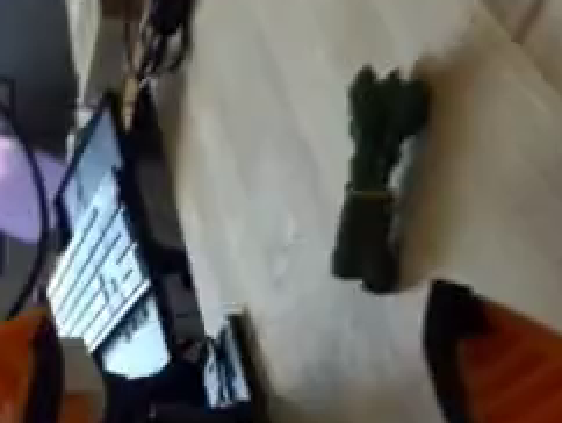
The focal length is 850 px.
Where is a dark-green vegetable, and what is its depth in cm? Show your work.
Position in the image: (375, 170)
Opposite edges: (368, 289), (392, 74)
Span in pixels = sqrt((392 - 368)^2 + (289 - 74)^2) = 216 px
Actual span: about 10.0 cm
Depth = focal length * actual span / span in pixels = 850 * 10.0 / 216 = 39.4 cm
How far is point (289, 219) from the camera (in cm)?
54.1
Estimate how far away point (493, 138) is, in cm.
34.2
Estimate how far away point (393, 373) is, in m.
0.399
